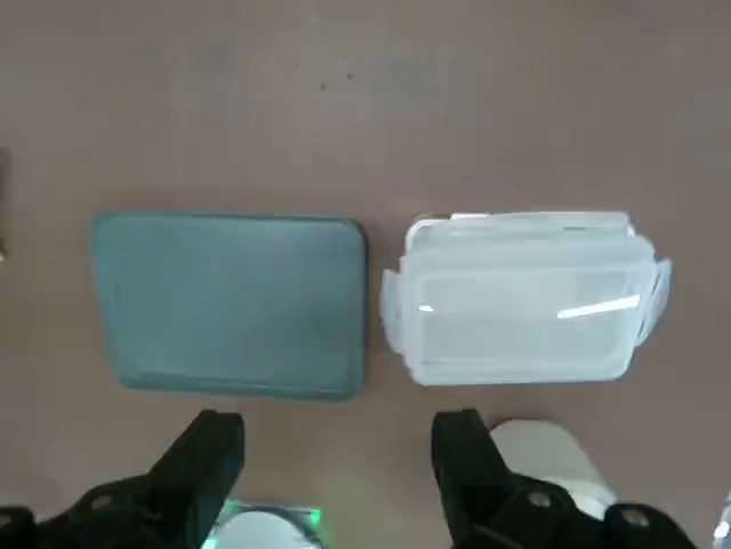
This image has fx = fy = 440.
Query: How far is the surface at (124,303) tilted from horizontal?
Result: 1 degree
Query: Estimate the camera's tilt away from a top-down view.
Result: 17 degrees
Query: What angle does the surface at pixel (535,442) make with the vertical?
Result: 4 degrees
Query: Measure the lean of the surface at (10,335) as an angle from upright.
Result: 90 degrees
